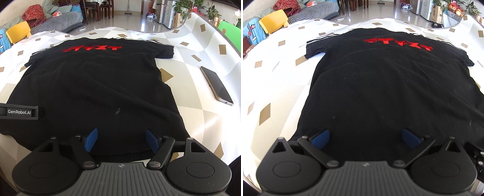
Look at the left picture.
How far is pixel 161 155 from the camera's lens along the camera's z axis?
0.065m

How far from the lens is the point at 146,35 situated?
0.603 meters

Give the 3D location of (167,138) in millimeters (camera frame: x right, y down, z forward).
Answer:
(41, 30, 91)

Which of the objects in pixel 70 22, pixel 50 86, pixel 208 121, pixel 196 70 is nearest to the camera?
pixel 208 121

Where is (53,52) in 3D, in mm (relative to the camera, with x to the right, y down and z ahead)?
(-260, -200, 337)

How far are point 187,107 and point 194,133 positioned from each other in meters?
0.058

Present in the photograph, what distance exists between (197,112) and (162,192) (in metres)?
0.207

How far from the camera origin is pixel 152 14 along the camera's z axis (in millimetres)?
2487

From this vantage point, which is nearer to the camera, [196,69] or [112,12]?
[196,69]

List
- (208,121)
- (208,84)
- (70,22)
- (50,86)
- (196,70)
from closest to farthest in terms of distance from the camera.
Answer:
(208,121) → (50,86) → (208,84) → (196,70) → (70,22)

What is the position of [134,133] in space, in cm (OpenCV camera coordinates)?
(1.9, 4.2, 15.9)

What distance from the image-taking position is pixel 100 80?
22.4 cm

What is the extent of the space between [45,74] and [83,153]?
0.264 metres

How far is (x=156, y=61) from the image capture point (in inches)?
11.88

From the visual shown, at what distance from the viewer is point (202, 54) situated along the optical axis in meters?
0.387

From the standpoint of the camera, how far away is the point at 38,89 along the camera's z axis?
20.6 cm

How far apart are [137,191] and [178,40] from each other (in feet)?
2.326

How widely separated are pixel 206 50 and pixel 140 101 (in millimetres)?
487

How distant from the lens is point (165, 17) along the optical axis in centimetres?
187.3

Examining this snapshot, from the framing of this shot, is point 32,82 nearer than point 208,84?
Yes

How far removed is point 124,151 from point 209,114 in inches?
7.67

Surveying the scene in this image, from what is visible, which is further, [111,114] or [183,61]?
[183,61]

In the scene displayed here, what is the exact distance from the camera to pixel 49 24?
92.4 centimetres
